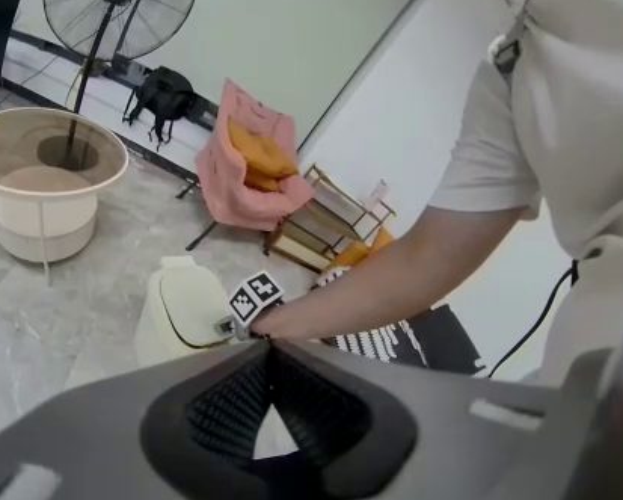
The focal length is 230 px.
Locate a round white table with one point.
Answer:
(46, 180)

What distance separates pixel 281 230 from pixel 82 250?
128.1 centimetres

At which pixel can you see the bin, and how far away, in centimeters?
(181, 310), 50.2 centimeters

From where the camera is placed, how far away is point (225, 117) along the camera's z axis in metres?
1.087

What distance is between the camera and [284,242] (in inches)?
67.20

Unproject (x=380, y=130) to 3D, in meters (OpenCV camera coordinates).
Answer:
(0.576, -0.918, 1.668)

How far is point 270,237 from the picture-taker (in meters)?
1.700

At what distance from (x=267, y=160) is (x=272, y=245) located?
2.234 ft

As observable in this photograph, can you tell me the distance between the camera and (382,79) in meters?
1.437

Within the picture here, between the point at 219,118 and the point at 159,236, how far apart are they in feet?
2.468

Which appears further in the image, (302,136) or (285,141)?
(302,136)

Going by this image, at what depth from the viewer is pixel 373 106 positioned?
1.547 meters

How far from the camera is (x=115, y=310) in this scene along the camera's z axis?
671mm

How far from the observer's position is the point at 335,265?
5.171ft

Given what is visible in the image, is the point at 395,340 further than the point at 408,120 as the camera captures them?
No

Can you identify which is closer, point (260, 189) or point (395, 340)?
point (395, 340)

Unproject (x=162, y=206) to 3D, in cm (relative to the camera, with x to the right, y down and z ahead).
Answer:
(-94.4, -27.5, 122.7)

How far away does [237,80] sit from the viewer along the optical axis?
1393mm

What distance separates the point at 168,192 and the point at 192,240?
476 millimetres
